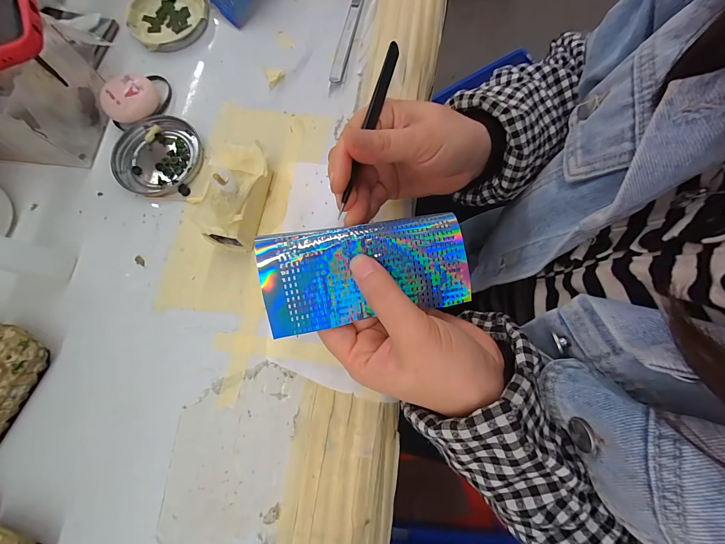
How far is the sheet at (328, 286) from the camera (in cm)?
19.1
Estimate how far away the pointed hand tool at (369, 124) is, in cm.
20.1
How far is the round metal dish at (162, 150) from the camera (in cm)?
28.6
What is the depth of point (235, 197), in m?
0.23
